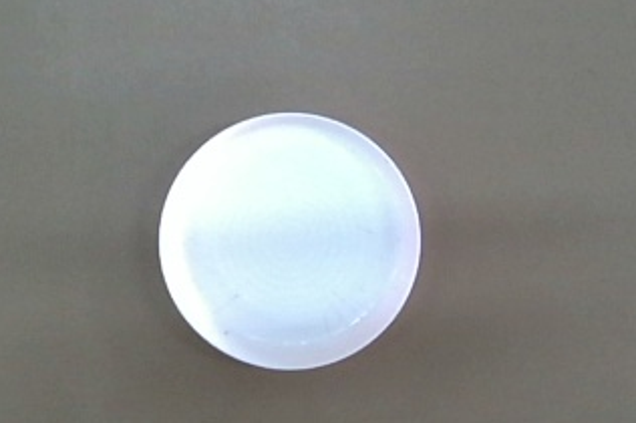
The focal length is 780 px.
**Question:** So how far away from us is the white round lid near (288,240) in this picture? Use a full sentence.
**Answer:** The white round lid near (288,240) lies at roughly 56.6 cm from the camera.

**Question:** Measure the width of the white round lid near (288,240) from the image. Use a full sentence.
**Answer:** The span of the white round lid near (288,240) from edge to edge is 18.5 cm.

